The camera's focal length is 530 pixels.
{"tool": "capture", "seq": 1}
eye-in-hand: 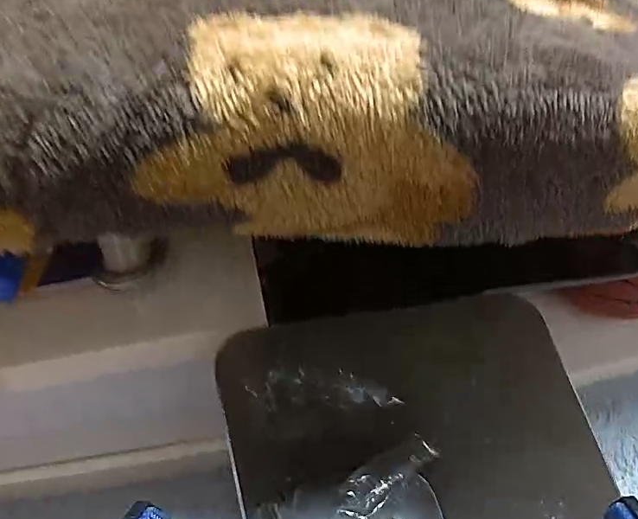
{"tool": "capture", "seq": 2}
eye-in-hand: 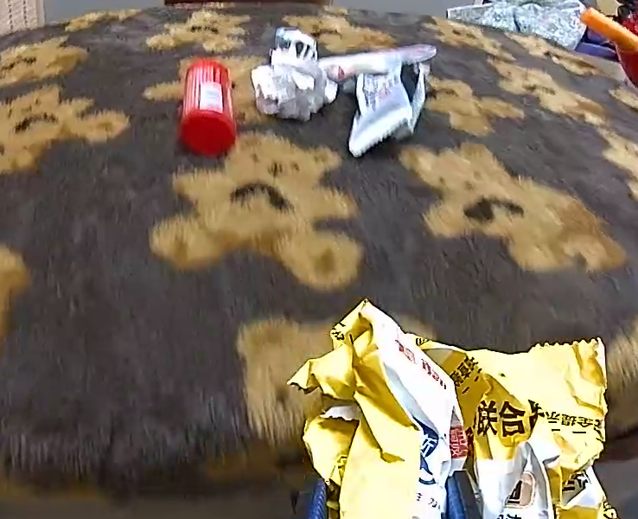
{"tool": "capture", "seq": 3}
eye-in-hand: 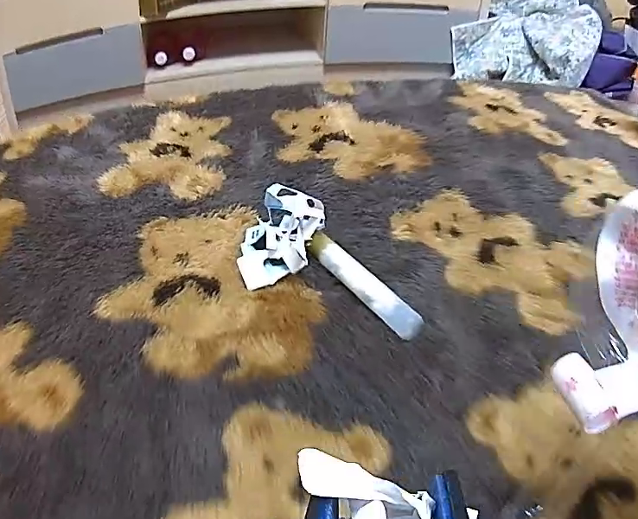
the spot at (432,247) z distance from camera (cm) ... 30.3
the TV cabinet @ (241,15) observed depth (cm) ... 145.1
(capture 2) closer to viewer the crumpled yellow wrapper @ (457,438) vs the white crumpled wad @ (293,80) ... crumpled yellow wrapper
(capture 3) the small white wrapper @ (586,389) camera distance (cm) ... 13.1
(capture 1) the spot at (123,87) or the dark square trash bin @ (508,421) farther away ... dark square trash bin @ (508,421)
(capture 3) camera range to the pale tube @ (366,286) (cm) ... 26.6
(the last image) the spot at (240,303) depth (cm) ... 26.7
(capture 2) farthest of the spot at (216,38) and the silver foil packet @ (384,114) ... spot at (216,38)
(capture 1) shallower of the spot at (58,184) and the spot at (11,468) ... spot at (58,184)
